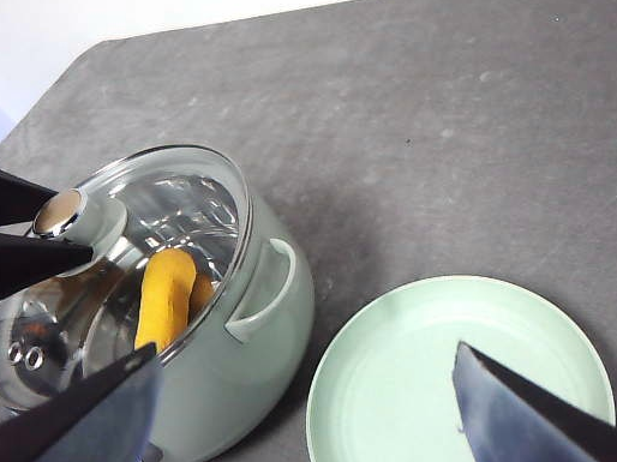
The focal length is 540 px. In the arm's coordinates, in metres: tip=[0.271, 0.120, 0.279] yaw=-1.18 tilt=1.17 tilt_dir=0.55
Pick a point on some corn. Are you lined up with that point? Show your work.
Corn: at (168, 295)
Where the gripper would land if lowered vertically: below the image
Offset right in the image ≈ -0.186 m
Offset up in the image ≈ 0.207 m
Image right, in the arm's axes = (cos(yaw), sin(yaw)) = (cos(-1.18), sin(-1.18)) = (0.381, -0.925)
Image up, in the arm's axes = (-sin(yaw), cos(yaw)) = (0.925, 0.381)
Move = offset right · image right + offset up · image up = -0.186 · (0.381, -0.925) + 0.207 · (0.925, 0.381) = (0.121, 0.251) m
New position = tip + move = (0.271, 0.120) + (0.121, 0.251) = (0.392, 0.371) m
Distance to move = √(0.121² + 0.251²) = 0.279 m
Lined up (within 0.02 m)? 0.279 ≥ 0.02, so no
